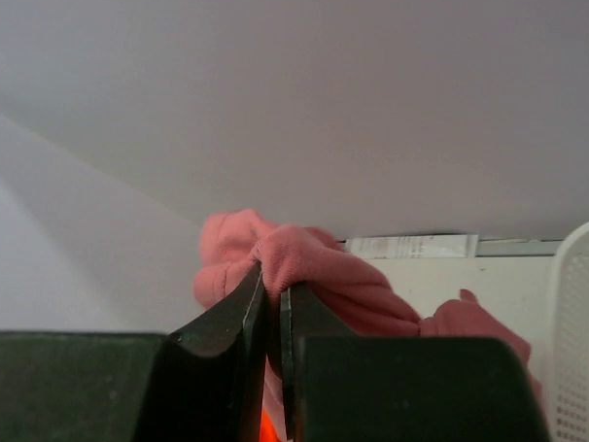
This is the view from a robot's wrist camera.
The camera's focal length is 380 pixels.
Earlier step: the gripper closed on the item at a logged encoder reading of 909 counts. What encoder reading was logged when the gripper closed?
909 counts
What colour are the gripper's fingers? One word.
Black
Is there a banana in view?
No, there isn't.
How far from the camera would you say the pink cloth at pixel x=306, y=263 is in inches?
4.8
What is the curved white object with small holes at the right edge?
It looks like the side of a white plastic basket.
